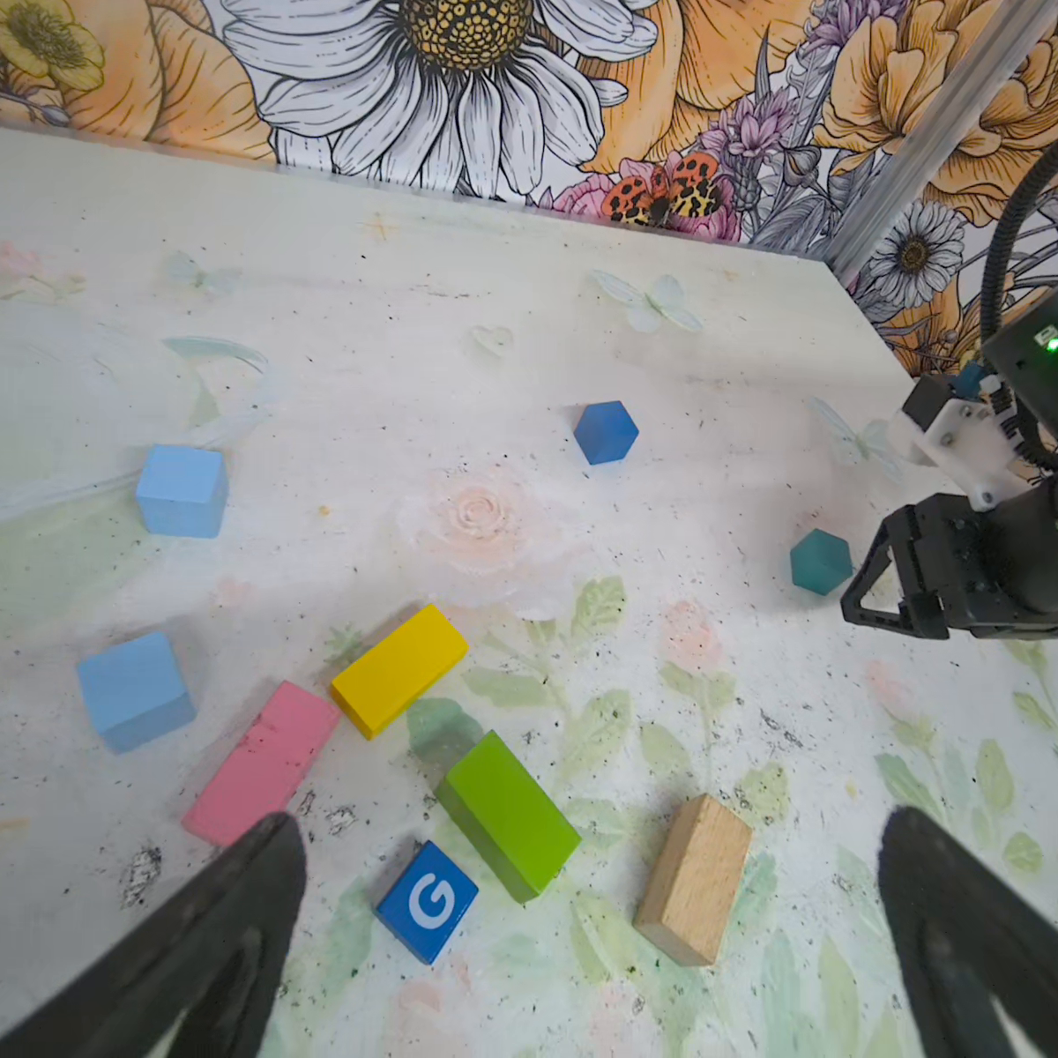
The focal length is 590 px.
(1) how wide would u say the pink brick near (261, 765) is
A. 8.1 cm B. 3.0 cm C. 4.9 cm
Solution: B. 3.0 cm
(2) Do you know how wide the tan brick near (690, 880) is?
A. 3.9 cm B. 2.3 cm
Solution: A. 3.9 cm
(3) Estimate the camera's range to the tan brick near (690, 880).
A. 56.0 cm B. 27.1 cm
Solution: B. 27.1 cm
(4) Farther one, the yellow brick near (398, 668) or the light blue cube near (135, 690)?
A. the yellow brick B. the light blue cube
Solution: A. the yellow brick
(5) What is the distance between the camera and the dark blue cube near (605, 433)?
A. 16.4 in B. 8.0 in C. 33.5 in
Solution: A. 16.4 in
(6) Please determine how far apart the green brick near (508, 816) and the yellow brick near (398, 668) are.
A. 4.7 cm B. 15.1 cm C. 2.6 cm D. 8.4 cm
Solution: D. 8.4 cm
